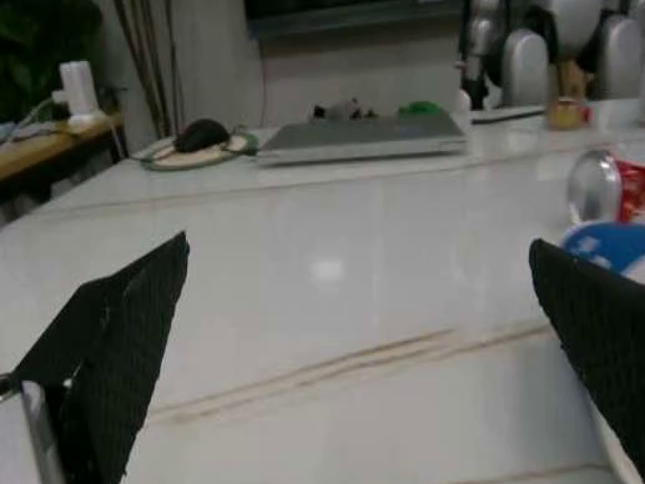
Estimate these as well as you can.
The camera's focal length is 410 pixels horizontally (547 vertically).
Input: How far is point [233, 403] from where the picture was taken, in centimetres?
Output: 24.1 cm
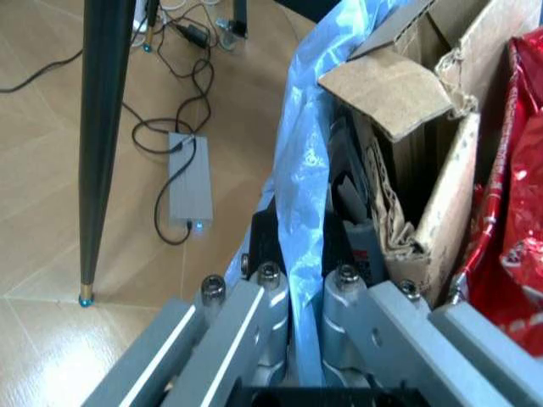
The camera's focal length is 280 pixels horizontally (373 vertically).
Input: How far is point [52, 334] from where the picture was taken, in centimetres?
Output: 65.4 cm
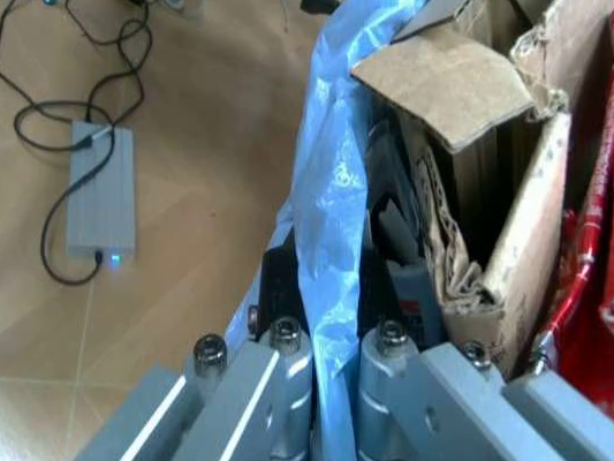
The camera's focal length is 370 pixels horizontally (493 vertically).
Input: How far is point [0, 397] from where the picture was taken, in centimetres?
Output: 62.2 cm
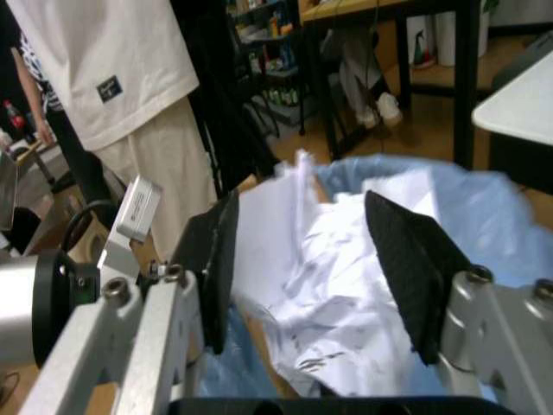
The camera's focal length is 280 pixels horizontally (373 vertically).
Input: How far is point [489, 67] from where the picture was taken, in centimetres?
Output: 208.2 cm
